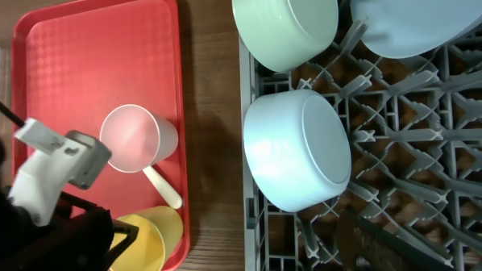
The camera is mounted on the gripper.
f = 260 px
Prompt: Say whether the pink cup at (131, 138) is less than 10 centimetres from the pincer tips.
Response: No.

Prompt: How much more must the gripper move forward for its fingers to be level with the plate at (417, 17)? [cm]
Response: 17.7 centimetres.

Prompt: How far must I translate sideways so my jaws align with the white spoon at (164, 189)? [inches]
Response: Left 3.2 inches.

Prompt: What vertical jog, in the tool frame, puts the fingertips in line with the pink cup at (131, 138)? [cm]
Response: Down 8.2 centimetres.

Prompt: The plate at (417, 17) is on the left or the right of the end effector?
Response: Right.

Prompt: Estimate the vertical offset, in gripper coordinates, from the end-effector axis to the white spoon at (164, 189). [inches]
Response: Down 6.3 inches.

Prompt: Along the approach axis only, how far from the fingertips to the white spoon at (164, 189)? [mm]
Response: 220 millimetres.

